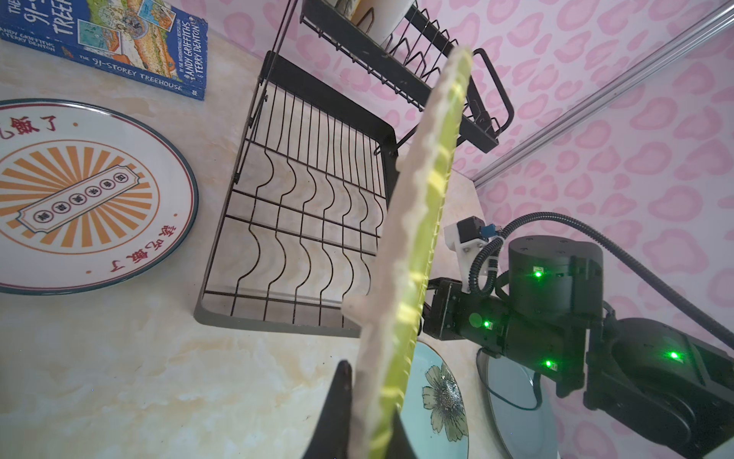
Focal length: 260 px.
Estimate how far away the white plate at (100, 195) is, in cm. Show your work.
Actual size ≈ 19.4 cm
Edge pixels: (98, 107), (98, 287)
Size in pixels = 287 - 107 = 180 px
Distance from the camera = focal length × actual size / size in pixels = 260 × 19.4 / 180 = 28.0 cm
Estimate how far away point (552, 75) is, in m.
0.617
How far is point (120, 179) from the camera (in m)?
0.289
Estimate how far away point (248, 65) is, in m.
0.481
